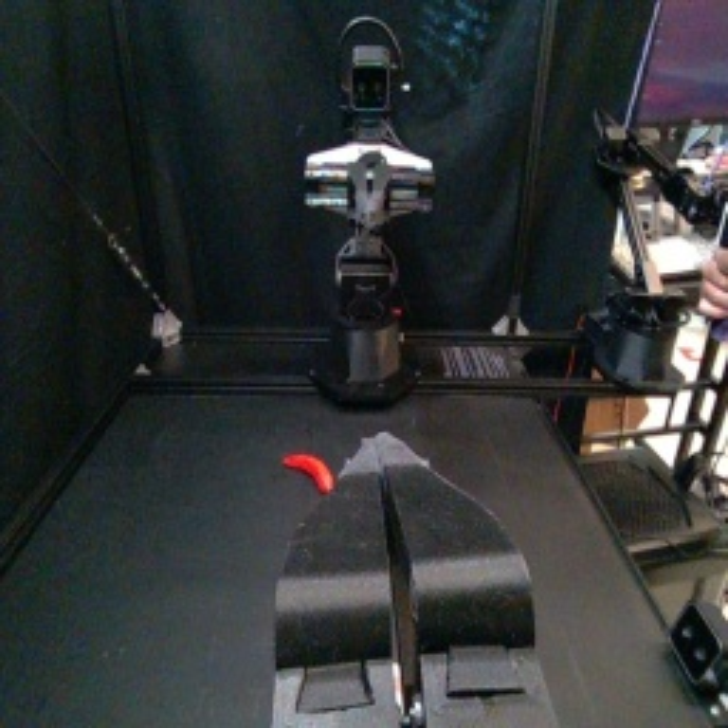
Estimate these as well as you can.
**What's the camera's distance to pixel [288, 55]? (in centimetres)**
96.3 cm.

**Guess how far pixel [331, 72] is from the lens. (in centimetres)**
97.5 cm.

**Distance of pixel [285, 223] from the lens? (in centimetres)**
107.5 cm.

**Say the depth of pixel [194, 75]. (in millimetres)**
973 mm.

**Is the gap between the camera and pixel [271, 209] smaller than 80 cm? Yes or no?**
No.

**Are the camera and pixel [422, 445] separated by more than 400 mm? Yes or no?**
Yes.

